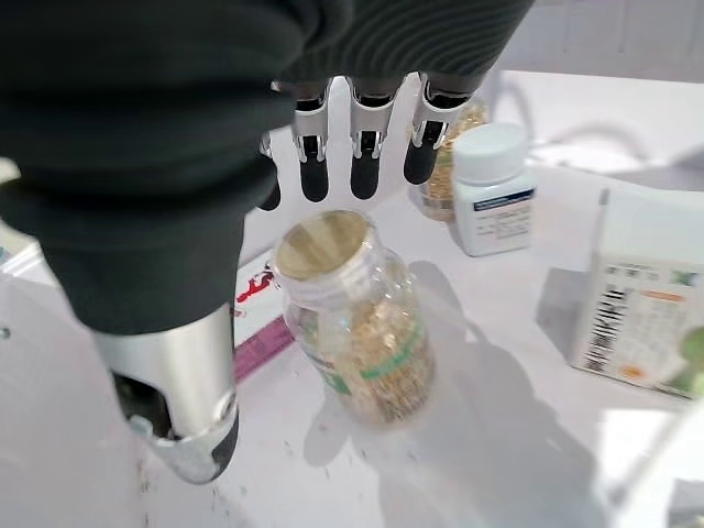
Work out how far point (36,427) is from the camera's viewpoint. Give it in inches. No need to be exact. 6 inches
If I'm looking through this camera, how far away is point (299,284) (inches)? No need to be exact. 4 inches
need distance point (332,228) to point (299,284)
Give it in inches. No need to be exact. 1 inch
Point (36,427) is how far from point (356,337) (inches)? No need to be exact. 6 inches
